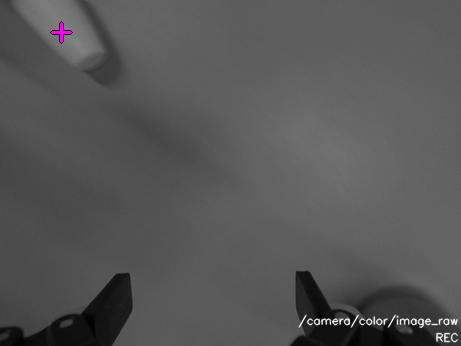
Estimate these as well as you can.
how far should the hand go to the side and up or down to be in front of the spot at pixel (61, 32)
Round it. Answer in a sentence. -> Move 21 cm to the left and 22 cm up to align with the spot at pixel (61, 32).
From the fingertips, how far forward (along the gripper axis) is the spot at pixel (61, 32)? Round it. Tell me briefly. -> Looks like 22 cm.
